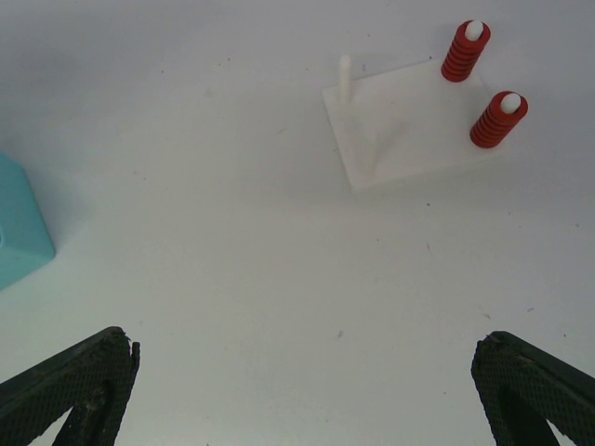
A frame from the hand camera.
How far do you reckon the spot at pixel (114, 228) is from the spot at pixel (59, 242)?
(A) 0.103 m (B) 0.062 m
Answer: B
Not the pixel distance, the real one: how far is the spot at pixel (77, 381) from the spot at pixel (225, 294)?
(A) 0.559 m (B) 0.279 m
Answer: B
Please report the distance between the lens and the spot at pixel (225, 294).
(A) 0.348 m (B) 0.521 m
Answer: A
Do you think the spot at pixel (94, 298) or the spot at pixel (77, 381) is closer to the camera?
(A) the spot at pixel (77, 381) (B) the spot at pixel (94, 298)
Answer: A
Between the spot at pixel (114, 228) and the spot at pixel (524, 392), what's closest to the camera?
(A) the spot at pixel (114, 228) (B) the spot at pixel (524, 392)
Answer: B
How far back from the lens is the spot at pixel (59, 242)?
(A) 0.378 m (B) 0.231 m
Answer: A
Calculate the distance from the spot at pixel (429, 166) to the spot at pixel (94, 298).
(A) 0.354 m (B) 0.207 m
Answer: A
